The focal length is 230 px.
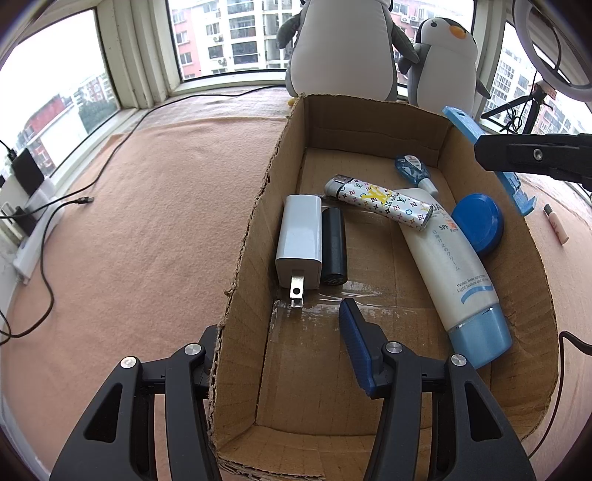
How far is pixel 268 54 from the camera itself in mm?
352

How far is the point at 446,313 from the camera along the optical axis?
10.3 cm

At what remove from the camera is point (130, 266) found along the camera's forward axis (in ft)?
0.504

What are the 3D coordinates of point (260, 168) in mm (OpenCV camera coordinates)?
(-30, -75, 212)

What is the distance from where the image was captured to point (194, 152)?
23.7 cm

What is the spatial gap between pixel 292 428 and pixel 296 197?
132 mm

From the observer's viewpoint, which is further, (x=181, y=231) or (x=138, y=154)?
(x=138, y=154)

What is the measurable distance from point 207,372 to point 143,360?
0.089 meters

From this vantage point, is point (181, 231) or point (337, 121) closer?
point (181, 231)

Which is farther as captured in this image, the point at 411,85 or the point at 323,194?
the point at 411,85

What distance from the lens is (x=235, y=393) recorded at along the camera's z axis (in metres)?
0.072

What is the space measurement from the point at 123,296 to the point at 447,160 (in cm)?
32.8

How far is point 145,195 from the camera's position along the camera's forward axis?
7.89 inches

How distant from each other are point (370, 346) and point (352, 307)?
0.102 feet

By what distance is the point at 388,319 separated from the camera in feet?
0.408

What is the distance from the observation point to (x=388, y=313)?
0.415ft

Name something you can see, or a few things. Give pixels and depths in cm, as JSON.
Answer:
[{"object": "black cylinder", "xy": [334, 251], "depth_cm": 13.2}, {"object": "white wall charger", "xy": [299, 240], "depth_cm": 11.6}, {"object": "round blue lid", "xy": [477, 222], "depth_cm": 12.7}, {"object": "patterned lighter", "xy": [381, 203], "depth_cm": 14.2}]

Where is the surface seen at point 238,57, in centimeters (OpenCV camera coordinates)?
(-11.6, -41.1, 36.1)
